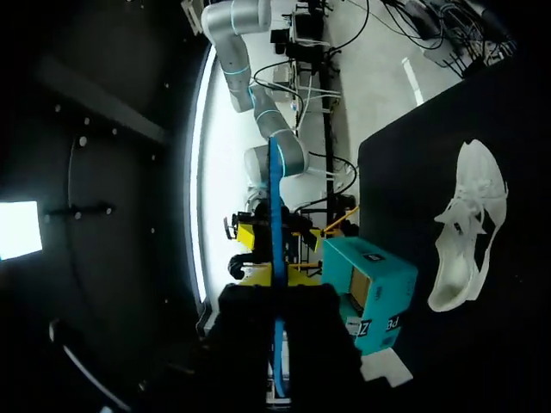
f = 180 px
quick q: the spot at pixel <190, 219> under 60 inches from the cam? nope
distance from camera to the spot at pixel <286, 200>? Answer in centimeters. 319.9 centimeters
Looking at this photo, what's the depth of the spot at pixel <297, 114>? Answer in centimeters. 266.9 centimeters
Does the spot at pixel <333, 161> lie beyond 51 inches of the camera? yep
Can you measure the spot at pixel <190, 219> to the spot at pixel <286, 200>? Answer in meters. 1.716 meters
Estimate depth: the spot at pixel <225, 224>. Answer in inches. 96.9 inches
